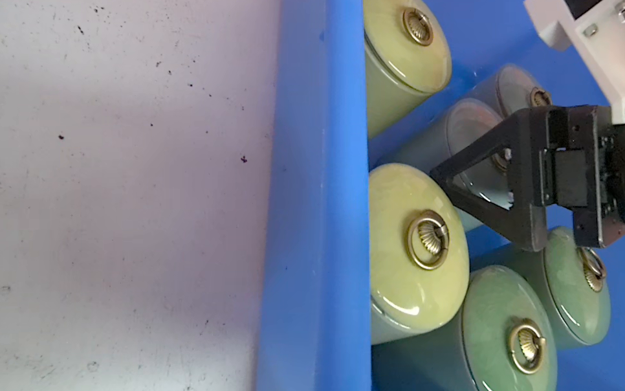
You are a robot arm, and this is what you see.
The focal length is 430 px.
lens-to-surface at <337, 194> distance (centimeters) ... 15.9
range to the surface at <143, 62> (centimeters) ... 27.3
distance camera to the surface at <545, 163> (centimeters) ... 20.6
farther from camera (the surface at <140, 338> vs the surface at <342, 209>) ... surface at <140, 338>
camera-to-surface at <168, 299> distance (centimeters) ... 23.7
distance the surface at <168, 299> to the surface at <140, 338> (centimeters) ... 2.0
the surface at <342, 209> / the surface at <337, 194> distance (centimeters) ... 0.6
